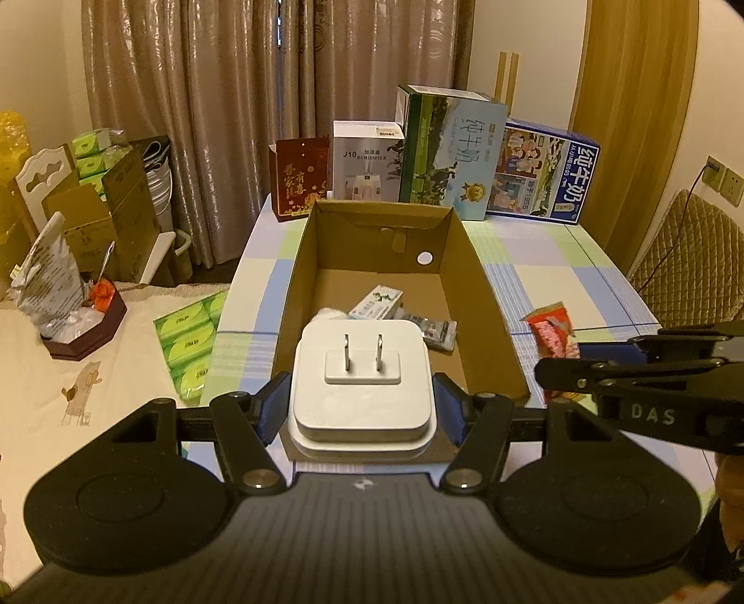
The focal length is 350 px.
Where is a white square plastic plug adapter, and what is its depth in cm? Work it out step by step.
Location: (362, 393)
Opposite edges: (291, 384), (432, 384)
Size in pixels = 432 - 291 = 141 px
Physical size ≈ 5.2 cm
Distance = focal length * physical size / size in pixels = 350 * 5.2 / 141 = 12.9 cm
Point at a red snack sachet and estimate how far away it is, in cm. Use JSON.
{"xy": [550, 330], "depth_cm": 18.6}
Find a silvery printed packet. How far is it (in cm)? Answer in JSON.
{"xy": [437, 329], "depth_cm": 44.9}
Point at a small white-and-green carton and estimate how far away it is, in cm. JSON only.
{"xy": [375, 302], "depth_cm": 44.4}
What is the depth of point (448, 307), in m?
0.51
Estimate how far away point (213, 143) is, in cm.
138.0
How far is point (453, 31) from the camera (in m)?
1.13
